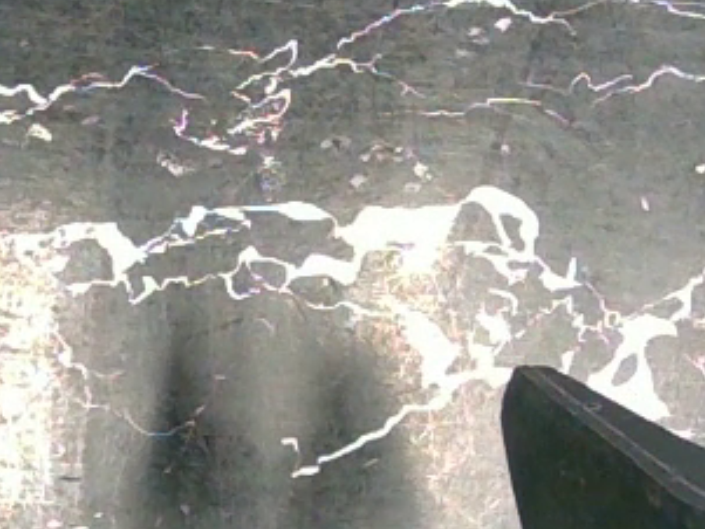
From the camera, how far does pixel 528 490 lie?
0.141 m

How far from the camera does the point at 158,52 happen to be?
263 millimetres

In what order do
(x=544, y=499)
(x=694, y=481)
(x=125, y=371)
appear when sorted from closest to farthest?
(x=694, y=481) → (x=544, y=499) → (x=125, y=371)

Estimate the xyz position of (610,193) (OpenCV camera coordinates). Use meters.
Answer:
(0.066, -0.019, 0.273)

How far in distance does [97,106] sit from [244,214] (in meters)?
0.048

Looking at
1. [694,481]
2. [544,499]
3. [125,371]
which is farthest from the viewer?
[125,371]

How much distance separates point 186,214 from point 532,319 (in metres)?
0.093

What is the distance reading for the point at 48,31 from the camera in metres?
0.261

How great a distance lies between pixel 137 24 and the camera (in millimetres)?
263

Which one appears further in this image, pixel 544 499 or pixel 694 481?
pixel 544 499

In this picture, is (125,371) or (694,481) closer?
(694,481)

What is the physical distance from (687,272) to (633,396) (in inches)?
1.38

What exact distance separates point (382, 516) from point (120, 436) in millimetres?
70

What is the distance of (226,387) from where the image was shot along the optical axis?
0.852 feet

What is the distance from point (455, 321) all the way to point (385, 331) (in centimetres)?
1.8

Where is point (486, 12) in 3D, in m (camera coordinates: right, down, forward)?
(0.034, -0.066, 0.273)

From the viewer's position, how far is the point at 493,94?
0.271 m

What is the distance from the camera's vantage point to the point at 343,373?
26.3cm

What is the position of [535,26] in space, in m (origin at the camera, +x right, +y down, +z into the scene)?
(0.047, -0.063, 0.274)

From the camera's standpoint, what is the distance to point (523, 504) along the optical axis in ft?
0.474

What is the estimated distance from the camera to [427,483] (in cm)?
26.4

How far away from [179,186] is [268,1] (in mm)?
54

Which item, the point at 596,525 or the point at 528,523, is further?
the point at 528,523
